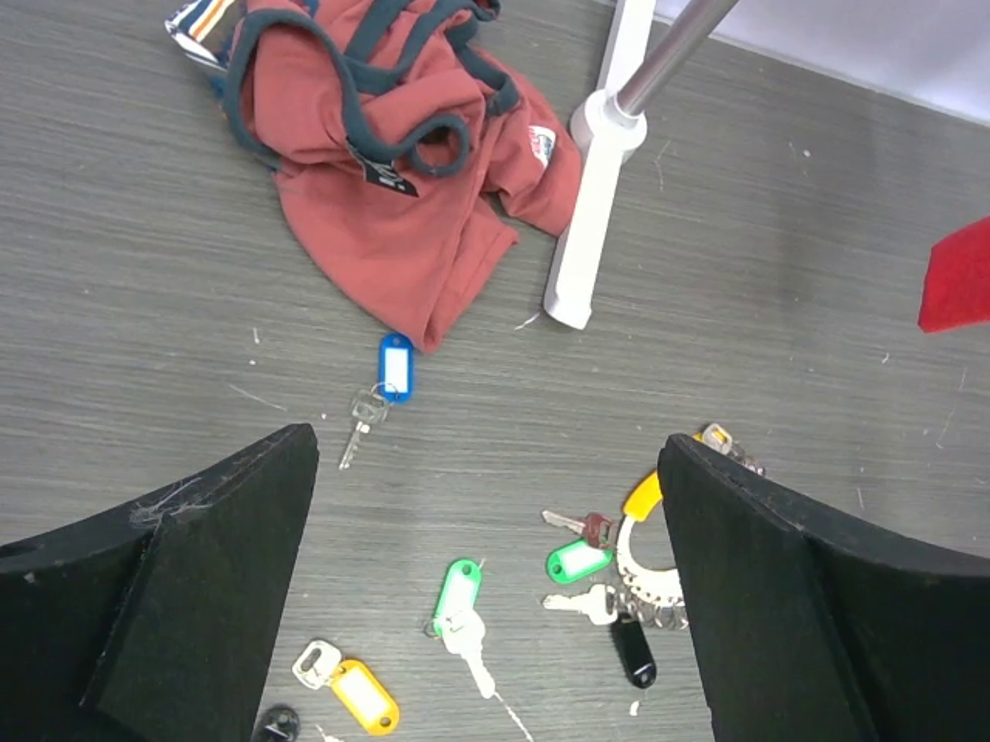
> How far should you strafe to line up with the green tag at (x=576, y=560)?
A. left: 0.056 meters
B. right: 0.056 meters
B. right: 0.056 meters
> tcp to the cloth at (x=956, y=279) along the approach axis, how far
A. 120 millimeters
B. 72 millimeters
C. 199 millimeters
C. 199 millimeters
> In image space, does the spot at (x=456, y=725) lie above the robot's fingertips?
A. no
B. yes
A. no
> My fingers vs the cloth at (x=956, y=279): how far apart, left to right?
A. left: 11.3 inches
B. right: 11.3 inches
B. right: 11.3 inches
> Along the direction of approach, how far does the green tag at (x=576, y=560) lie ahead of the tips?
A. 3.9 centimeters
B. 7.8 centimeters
B. 7.8 centimeters
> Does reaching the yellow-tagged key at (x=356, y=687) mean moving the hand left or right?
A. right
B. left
B. left
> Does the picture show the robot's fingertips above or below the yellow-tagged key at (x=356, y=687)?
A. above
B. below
A. above
